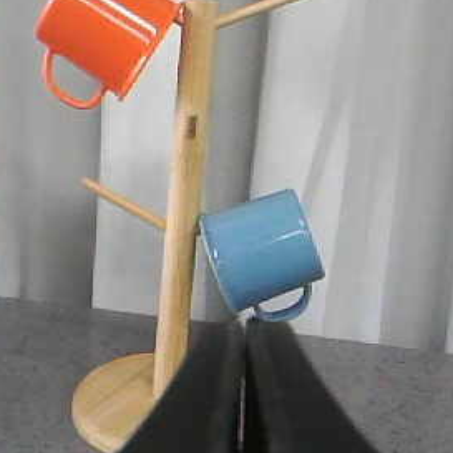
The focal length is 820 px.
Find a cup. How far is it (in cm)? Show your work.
Pixel: (258, 243)
Edges: (216, 277), (313, 244)
Apparent size = √((313 - 216)² + (277 - 244)²) = 102 px
True size ≈ 6.7 cm
Distance from the camera = focal length · true size / apparent size = 820 · 6.7 / 102 = 53.9 cm
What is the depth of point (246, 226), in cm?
52.9
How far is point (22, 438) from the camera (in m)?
0.535
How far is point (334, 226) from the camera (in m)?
0.681
